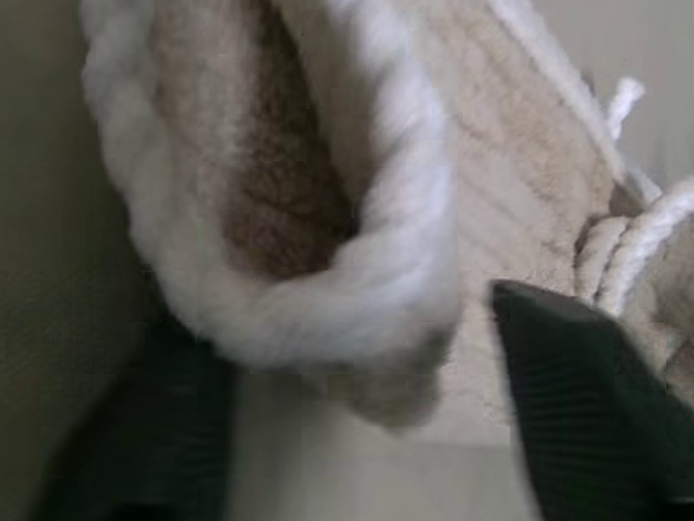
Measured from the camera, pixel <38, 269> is 7.5 cm away.
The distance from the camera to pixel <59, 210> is 7.6 cm.
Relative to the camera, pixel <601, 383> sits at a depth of 7.2 cm.
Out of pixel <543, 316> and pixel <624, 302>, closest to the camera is pixel <543, 316>.
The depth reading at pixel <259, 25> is 8.6 cm.
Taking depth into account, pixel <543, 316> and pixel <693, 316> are 21.2 cm apart.
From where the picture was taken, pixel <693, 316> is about 26.2 cm away.
